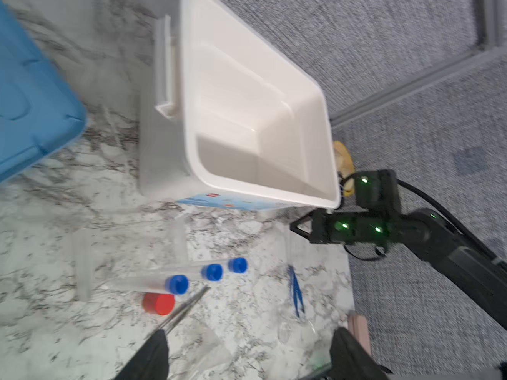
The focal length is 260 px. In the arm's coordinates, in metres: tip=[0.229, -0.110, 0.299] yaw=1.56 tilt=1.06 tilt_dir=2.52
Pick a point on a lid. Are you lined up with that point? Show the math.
Lid: at (178, 283)
Where the gripper would land if it went straight down: (246, 345)
Gap right in the image ≈ 0.051 m (measured in the arm's xy plane; from this camera angle, the point appears left of the landing spot)
Gap up in the image ≈ 0.024 m
Image right, in the arm's axes = (cos(yaw), sin(yaw)) = (cos(1.56), sin(1.56)) = (0.011, 1.000)
Image up, in the arm's axes = (-sin(yaw), cos(yaw)) = (-1.000, 0.011)
Move = gap right · image right + gap up · image up = 0.051 · (0.011, 1.000) + 0.024 · (-1.000, 0.011) = (-0.023, 0.051) m
Goal = tip + move = (0.229, -0.110) + (-0.023, 0.051) = (0.206, -0.059) m
Length of the move = √((-0.023)² + 0.051²) = 0.056 m
Lined up (within 0.02 m)? 0.056 ≥ 0.02, so no
